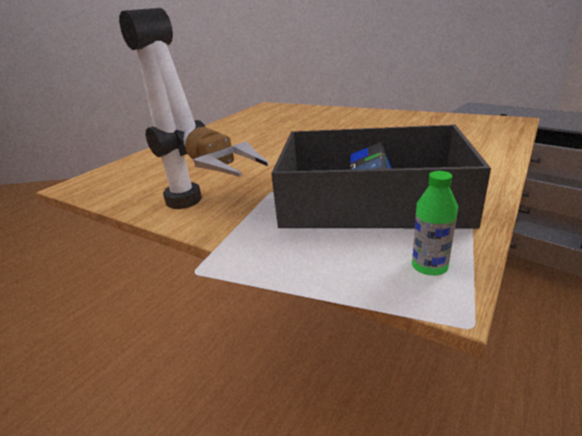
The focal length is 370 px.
What's the z-distance of the bottle at <435, 226> from the camera (inches)? Answer in JSON. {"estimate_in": 21.4}
What's the z-distance of the surface at <333, 177> from the camera (inches)? Answer in JSON. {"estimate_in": 26.7}
How far does the surface at <140, 391> lie from the point of view of this shot (inches)? Answer in JSON. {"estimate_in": 58.2}
depth from camera for the surface at <497, 396>
Answer in inches. Answer in JSON. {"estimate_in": 52.4}
What is the depth value of the surface at <479, 177> (inches)? Answer in JSON. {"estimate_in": 25.2}
